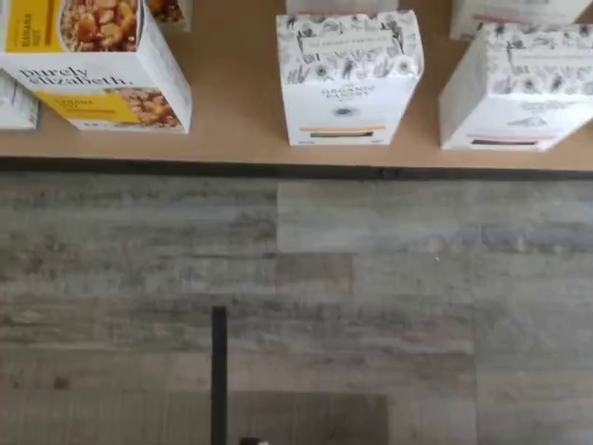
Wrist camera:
1. I'd like the distance from the camera to the surface at (381, 44).
[a] 22.2 cm
[b] 10.3 cm
[c] 47.9 cm
[c] 47.9 cm
2. I'd like the distance from the camera to the surface at (427, 172).
[a] 136.8 cm
[b] 97.1 cm
[c] 69.0 cm
[c] 69.0 cm
3. I'd like the distance from the camera to the surface at (25, 310).
[a] 16.0 cm
[b] 33.7 cm
[c] 71.2 cm
[d] 150.2 cm
[c] 71.2 cm
4. I'd like the distance from the camera to the surface at (46, 377).
[a] 69.8 cm
[b] 43.3 cm
[c] 181.7 cm
[d] 112.6 cm
[a] 69.8 cm
5. I'd like the distance from the camera to the surface at (60, 215).
[a] 72.9 cm
[b] 323.1 cm
[c] 153.5 cm
[a] 72.9 cm
6. I'd like the distance from the camera to the surface at (461, 287).
[a] 226.9 cm
[b] 126.3 cm
[c] 70.3 cm
[c] 70.3 cm
7. Estimate the distance that separates the surface at (46, 377) and the surface at (427, 172).
[a] 24.7 cm
[b] 53.5 cm
[b] 53.5 cm
8. Where along the depth axis is the surface at (250, 364), counting from the camera?
[a] 268.6 cm
[b] 136.6 cm
[c] 69.5 cm
[c] 69.5 cm
